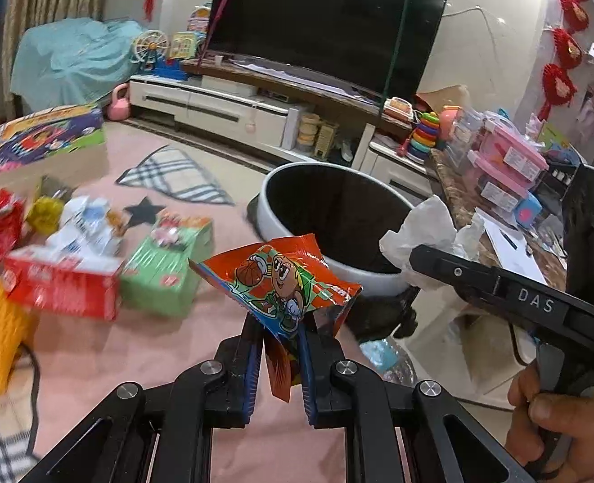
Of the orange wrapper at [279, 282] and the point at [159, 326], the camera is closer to the orange wrapper at [279, 282].
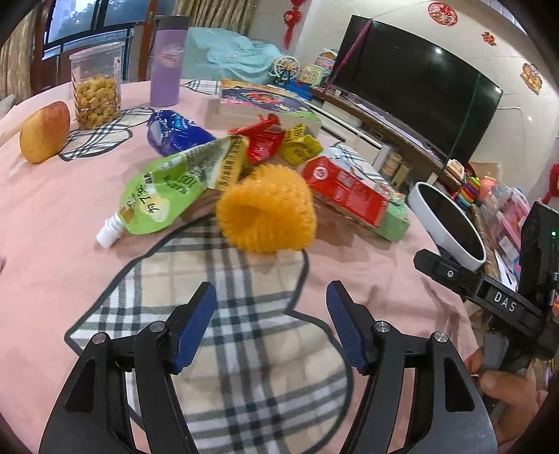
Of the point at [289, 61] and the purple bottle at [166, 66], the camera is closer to the purple bottle at [166, 66].
